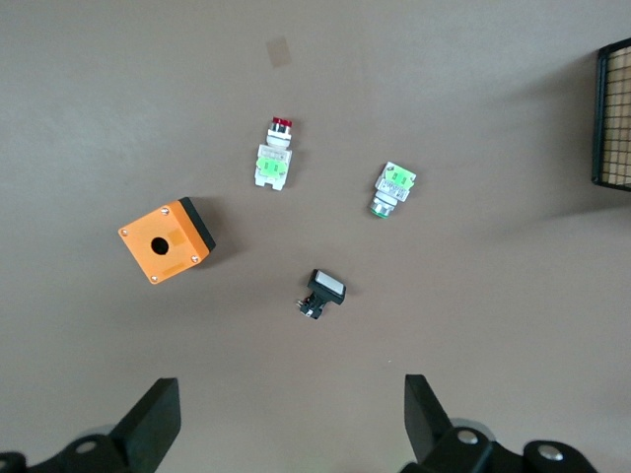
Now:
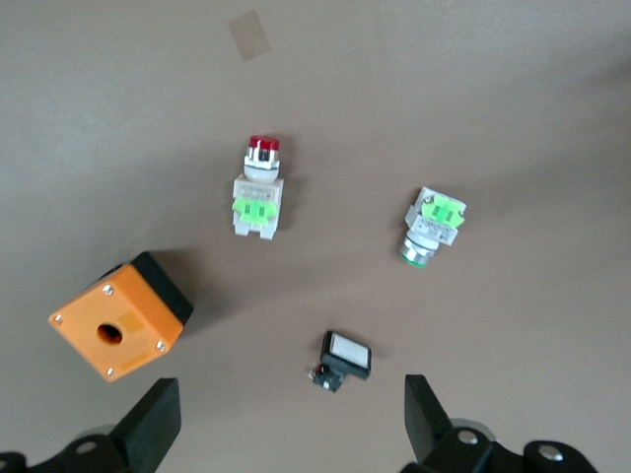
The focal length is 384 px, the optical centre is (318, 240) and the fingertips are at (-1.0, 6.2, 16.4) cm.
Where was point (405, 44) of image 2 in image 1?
[380, 66]
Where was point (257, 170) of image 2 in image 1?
[276, 139]
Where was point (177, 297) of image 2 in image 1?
[207, 232]
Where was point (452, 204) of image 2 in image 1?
[406, 173]
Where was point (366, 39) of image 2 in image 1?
[354, 61]
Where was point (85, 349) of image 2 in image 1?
[139, 257]
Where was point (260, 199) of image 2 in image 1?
[276, 159]
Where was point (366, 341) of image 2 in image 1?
[342, 279]
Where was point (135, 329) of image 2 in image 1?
[178, 243]
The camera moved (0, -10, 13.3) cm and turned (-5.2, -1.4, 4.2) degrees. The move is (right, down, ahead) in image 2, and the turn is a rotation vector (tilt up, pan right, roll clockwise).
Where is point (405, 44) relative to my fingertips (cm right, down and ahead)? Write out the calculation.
In image 1: (380, 66)
Lens distortion: small
Without the rotation = (380, 66) rotated by (5.2, 1.4, -4.2) degrees = (378, 17)
Disparity in x = 378 − 405 = -27 px
Pixels from centre = 378 − 318 = 60 px
Depth = (focal length × move right − pixels from centre × move ahead) ÷ disparity = (384 × 0 − 60 × 13.3) ÷ (-27) = (0 − 798) ÷ (-27) = -798 ÷ (-27) = 29.6 cm
Right of the camera ≈ 6.8 cm
Down from the camera ≈ -15.3 cm
From the fingertips = (right, down, depth) − fingertips = (6.8, -15.3, 29.6) − (-1.0, 6.2, 16.4) = (7.8, -21.5, 13.2) cm
Between the fingers? no
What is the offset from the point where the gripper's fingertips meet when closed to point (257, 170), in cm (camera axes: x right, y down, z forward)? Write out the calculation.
In image 1: (276, 139)
Lens distortion: small
Without the rotation = (276, 139) rotated by (5.2, 1.4, -4.2) degrees = (276, 104)
Disparity in y = 104 − 170 = -66 px
Pixels from centre = 104 − 240 = -136 px
Depth = (focal length × move down − pixels from centre × move ahead) ÷ disparity = (384 × (-10) − (-136) × 13.3) ÷ (-66) = (-3840 − (-1808.8)) ÷ (-66) = -2031.2 ÷ (-66) = 30.8 cm
Right of the camera = (x − centre x) × depth ÷ focal length = (257 − 318) × 30.8 ÷ 384 = -4.9 cm
Down from the camera = (y − centre y) × depth ÷ focal length = (170 − 240) × 30.8 ÷ 384 = -5.6 cm
From the fingertips = (right, down, depth) − fingertips = (-4.9, -5.6, 30.8) − (-1.0, 6.2, 16.4) = (-3.9, -11.8, 14.4) cm
Between the fingers? no
